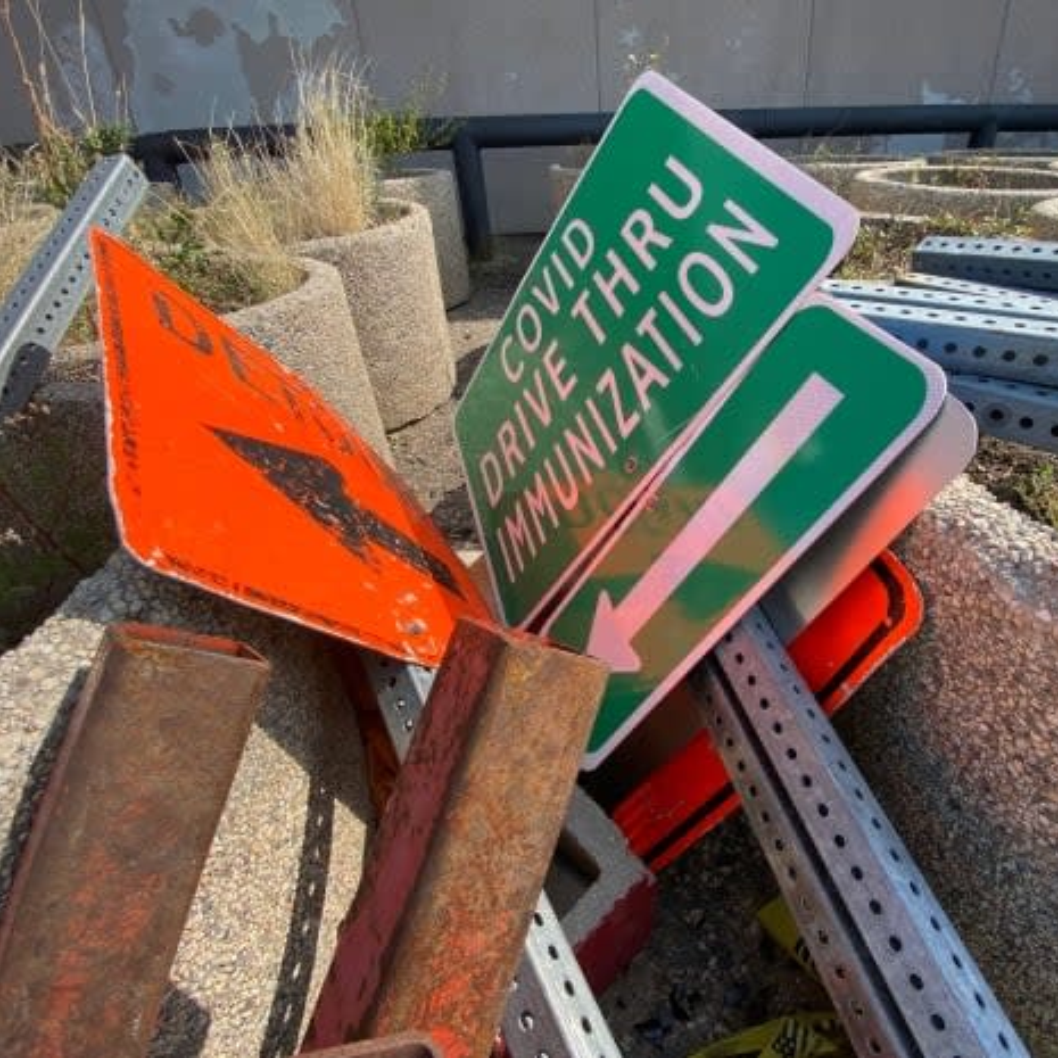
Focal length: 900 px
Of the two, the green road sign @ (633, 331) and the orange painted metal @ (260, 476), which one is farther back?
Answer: the green road sign
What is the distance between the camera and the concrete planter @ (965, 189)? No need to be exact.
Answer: around 2532 millimeters
